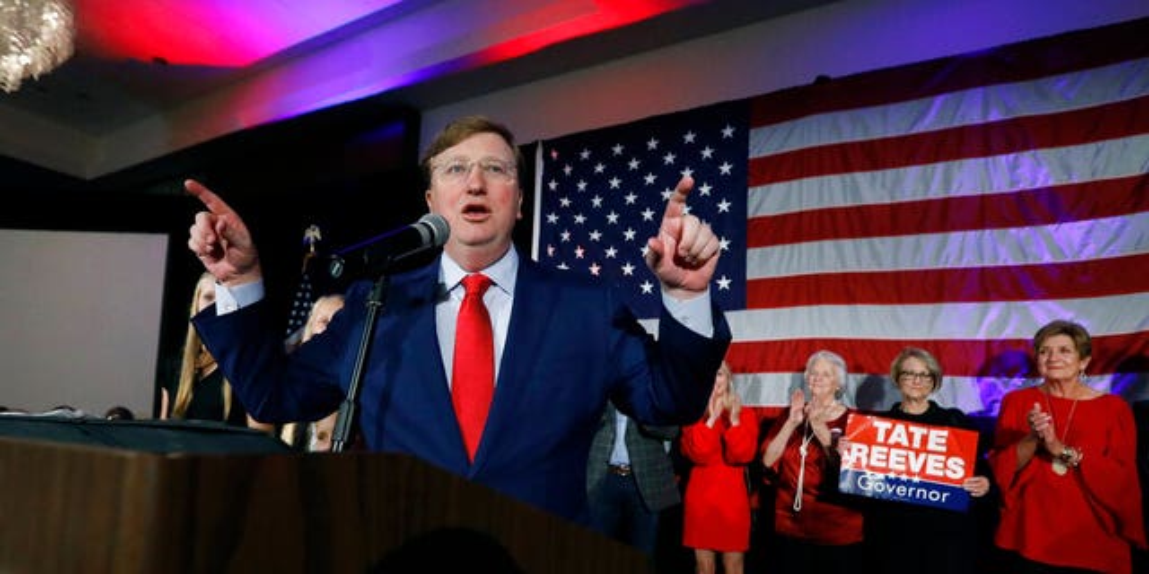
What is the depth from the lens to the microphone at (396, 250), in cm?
120.8
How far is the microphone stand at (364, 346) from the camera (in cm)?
119.2
